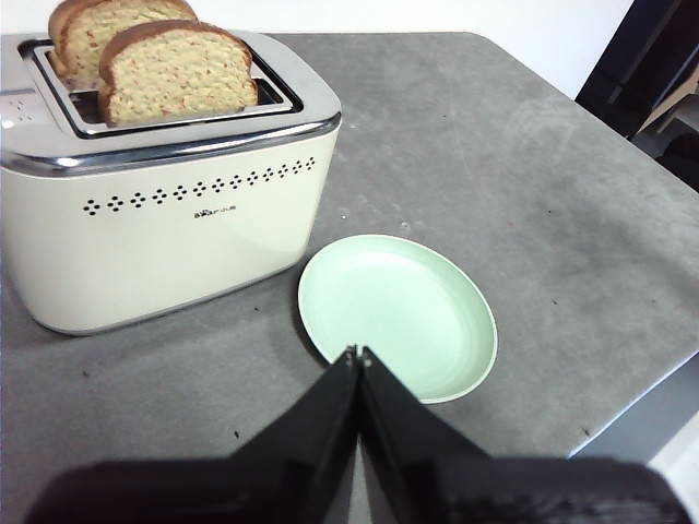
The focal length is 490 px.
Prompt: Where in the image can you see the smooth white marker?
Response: I don't see any smooth white marker in this image.

